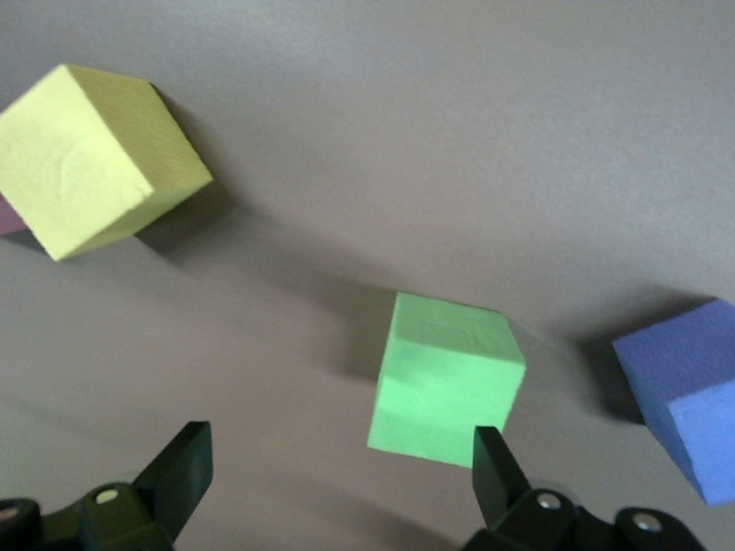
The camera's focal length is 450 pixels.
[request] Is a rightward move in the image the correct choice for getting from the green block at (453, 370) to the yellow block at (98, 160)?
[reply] no
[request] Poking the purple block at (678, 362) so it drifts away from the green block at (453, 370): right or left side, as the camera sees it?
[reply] left
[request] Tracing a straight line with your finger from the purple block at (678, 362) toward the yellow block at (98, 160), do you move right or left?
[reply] left
